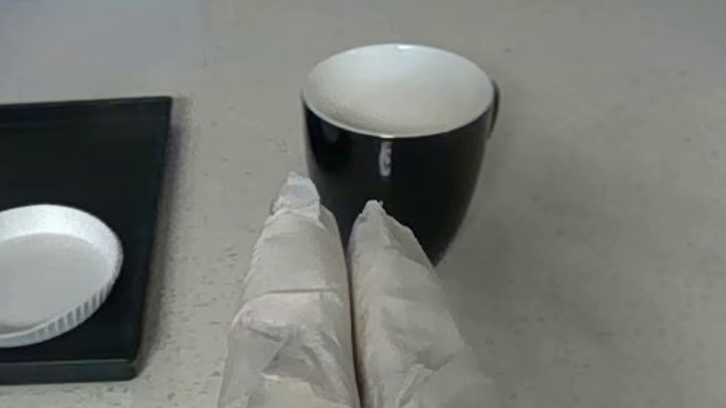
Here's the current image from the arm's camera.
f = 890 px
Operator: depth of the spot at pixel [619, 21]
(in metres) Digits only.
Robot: 0.699
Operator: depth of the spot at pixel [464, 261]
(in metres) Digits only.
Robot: 0.471
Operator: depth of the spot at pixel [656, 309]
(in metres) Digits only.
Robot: 0.447
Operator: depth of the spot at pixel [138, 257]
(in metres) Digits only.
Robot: 0.463
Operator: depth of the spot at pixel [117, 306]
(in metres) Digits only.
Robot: 0.430
